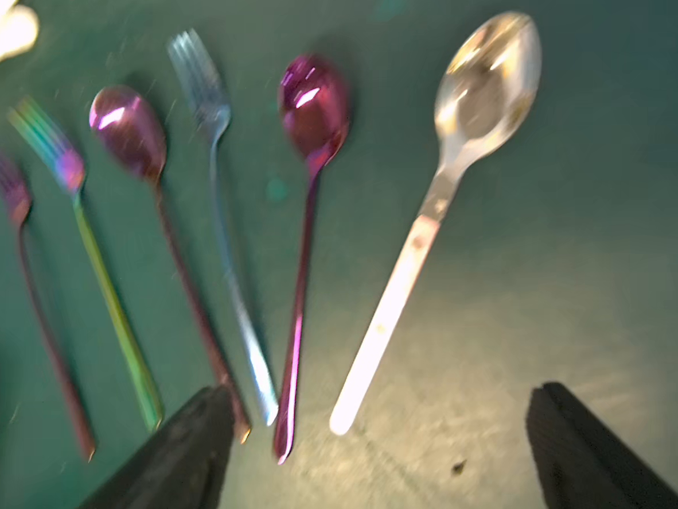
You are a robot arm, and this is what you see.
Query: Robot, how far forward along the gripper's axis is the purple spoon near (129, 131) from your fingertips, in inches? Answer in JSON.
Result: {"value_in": 6.6}
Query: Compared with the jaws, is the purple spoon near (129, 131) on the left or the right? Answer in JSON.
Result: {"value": "left"}
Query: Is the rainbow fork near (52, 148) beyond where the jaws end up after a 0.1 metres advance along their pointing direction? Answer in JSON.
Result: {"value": true}
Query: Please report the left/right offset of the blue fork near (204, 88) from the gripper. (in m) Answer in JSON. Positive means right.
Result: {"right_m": -0.109}
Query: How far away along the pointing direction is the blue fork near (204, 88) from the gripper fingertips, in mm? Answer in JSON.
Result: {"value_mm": 181}
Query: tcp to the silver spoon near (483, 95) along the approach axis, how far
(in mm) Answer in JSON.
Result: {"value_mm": 123}
